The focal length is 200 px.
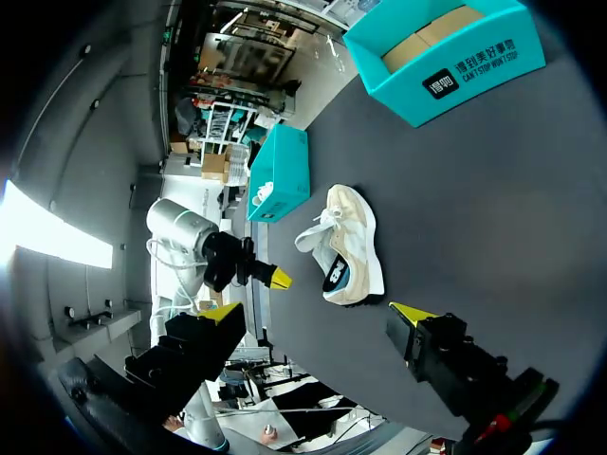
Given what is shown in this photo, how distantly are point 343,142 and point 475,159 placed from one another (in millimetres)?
386

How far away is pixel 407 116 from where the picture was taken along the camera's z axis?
30.2 centimetres

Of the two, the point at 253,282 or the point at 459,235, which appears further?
the point at 253,282

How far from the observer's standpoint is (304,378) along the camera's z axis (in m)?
1.989

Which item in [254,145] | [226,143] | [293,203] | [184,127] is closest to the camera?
[293,203]

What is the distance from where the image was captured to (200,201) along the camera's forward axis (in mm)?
4292

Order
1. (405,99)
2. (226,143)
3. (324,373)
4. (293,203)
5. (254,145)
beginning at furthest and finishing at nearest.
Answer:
(226,143) > (254,145) > (293,203) > (324,373) > (405,99)

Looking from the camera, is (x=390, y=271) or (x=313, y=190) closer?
(x=390, y=271)

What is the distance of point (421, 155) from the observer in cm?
32.9

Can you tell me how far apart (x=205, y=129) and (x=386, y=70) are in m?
3.991

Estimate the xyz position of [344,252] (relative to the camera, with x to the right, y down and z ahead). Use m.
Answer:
(0.054, 0.037, 0.381)

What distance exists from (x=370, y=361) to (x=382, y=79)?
0.645m

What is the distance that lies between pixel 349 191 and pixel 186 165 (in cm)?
535.6

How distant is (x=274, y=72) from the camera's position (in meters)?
3.581

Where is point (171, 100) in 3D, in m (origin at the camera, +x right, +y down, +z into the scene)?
(-3.053, -2.803, 2.606)

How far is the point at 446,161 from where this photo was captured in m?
0.284

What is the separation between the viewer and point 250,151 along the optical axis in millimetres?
1665

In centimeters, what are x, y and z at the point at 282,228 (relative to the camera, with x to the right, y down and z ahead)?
(-15.7, -2.1, 89.6)

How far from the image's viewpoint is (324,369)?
548 mm

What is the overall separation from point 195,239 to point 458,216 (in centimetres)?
48.3

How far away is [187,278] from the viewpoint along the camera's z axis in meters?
0.380

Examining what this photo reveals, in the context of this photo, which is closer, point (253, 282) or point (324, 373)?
point (324, 373)

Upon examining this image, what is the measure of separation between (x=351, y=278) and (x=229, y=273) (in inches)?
9.23
